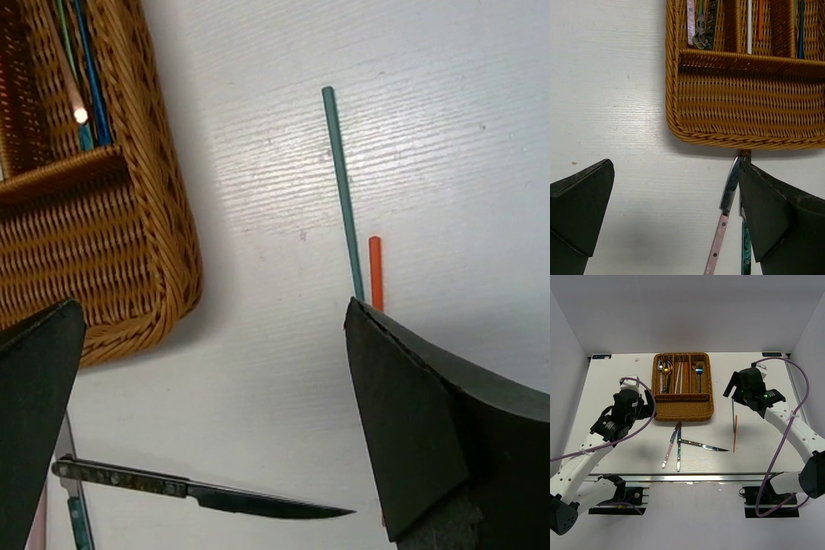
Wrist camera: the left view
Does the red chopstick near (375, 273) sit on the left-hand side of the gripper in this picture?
No.
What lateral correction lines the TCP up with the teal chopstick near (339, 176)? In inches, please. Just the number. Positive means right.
2.8
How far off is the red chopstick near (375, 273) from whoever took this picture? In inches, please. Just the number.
12.1
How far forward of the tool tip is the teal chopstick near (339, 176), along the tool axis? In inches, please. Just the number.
6.1
